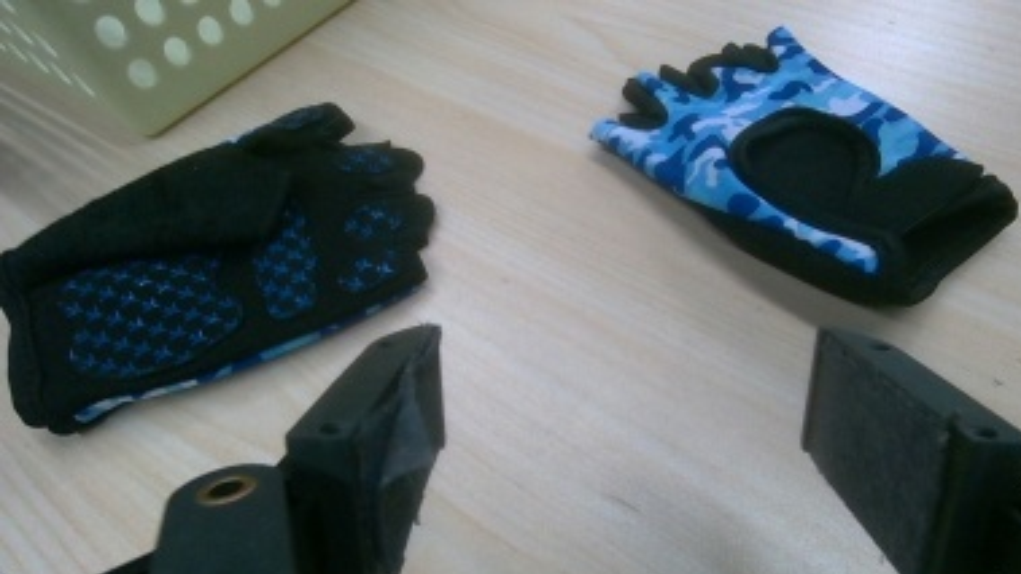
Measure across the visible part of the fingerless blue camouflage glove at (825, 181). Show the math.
Real span ≈ 11.6 cm
Opposite edges: (666, 68), (949, 270)
Span in pixels = √((949 - 666)² + (270 - 68)²) = 348 px
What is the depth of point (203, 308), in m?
0.17
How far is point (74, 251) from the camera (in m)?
0.17
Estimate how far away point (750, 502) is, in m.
0.14
